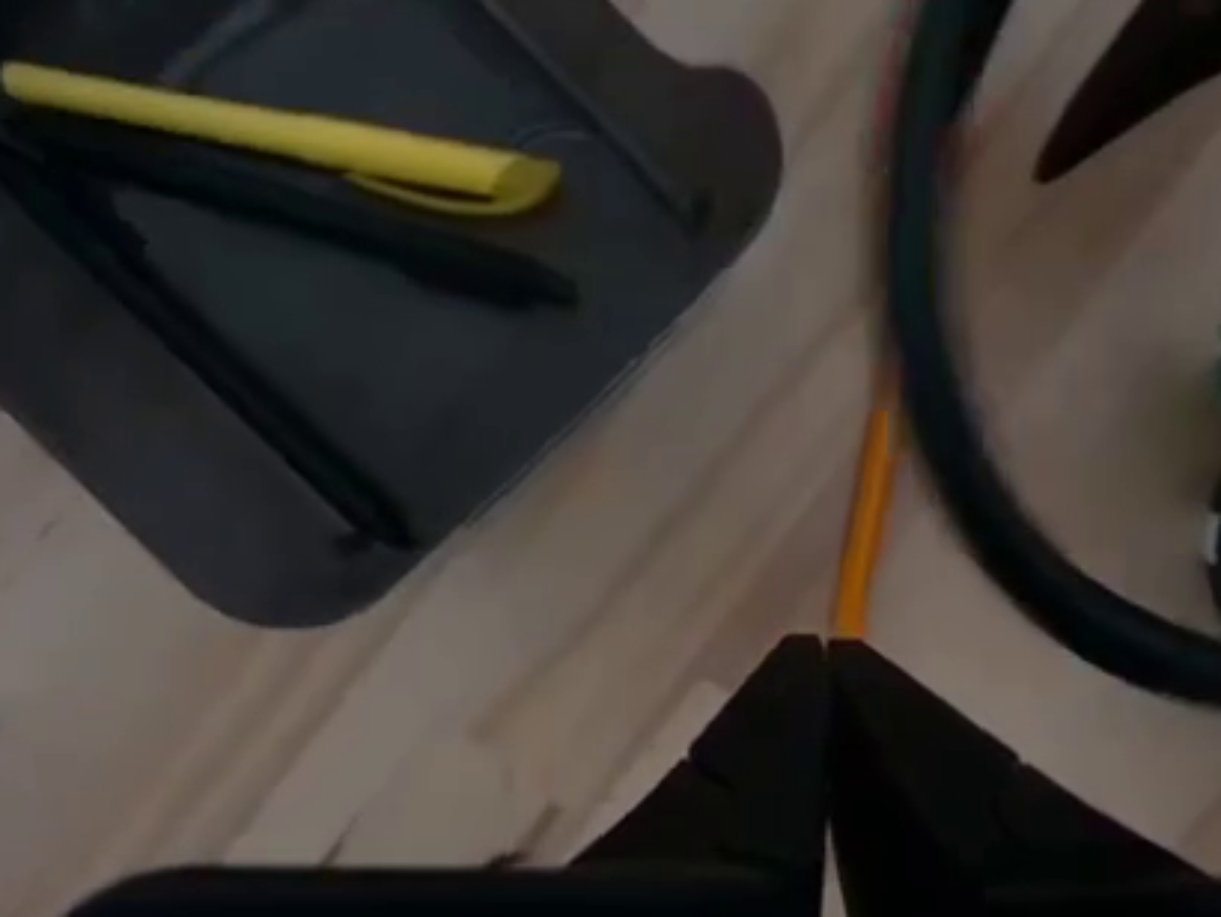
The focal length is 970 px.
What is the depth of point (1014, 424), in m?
0.26
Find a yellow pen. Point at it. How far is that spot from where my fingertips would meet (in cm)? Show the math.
Where the fingertips would meet: pixel (840, 695), depth: about 11.0 cm
Yellow pen: pixel (397, 162), depth: about 23.6 cm
Ahead = object depth - fingertip depth = 23.6 - 11.0 = 12.6 cm
Right of the fingertips: about -9.7 cm
Down from the fingertips: about -10.9 cm
Straight-line distance = sqrt(ahead^2 + right^2 + down^2) = sqrt(12.6^2 + (-9.7)^2 + (-10.9)^2) = 19.3 cm
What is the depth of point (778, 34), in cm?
25.9
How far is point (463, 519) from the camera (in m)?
0.25
